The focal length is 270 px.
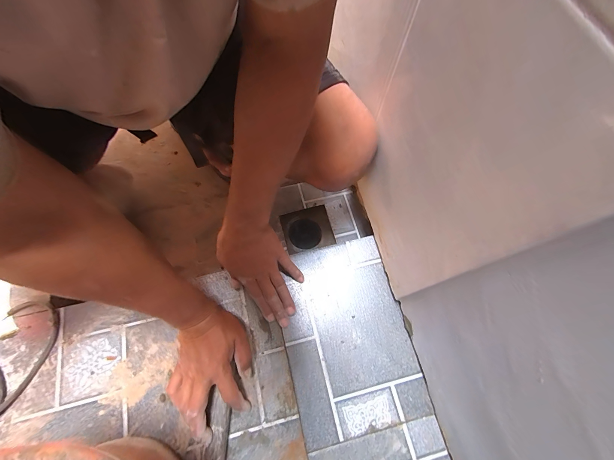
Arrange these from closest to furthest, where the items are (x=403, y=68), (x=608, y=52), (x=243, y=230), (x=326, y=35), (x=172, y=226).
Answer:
(x=608, y=52)
(x=326, y=35)
(x=403, y=68)
(x=243, y=230)
(x=172, y=226)

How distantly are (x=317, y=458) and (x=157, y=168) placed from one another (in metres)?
0.677

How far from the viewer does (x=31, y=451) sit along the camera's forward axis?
243 mm

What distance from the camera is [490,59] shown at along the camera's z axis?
203 millimetres

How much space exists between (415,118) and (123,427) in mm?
593

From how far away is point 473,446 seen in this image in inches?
13.50

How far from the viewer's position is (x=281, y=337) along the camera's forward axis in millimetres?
469

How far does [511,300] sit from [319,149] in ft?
0.898

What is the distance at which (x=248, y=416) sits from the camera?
427mm

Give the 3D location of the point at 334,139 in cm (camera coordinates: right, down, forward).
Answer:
(3.7, -12.2, 36.9)

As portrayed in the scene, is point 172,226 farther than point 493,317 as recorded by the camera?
Yes

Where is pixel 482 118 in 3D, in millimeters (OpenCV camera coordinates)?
(142, -91, 222)

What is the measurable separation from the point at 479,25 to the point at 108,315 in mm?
617

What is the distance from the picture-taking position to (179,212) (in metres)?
0.644

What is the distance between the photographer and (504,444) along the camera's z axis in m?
0.292

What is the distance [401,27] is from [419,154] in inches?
5.52

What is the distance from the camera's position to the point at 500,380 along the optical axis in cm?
27.7

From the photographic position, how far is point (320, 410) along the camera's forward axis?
1.426 ft

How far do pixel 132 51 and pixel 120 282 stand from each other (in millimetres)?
223

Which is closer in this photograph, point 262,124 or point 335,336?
point 262,124

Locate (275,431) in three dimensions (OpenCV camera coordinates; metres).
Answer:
(-0.048, 0.311, 0.422)

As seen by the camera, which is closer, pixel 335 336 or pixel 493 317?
pixel 493 317

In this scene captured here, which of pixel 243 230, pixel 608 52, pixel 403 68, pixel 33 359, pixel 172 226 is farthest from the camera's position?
pixel 172 226
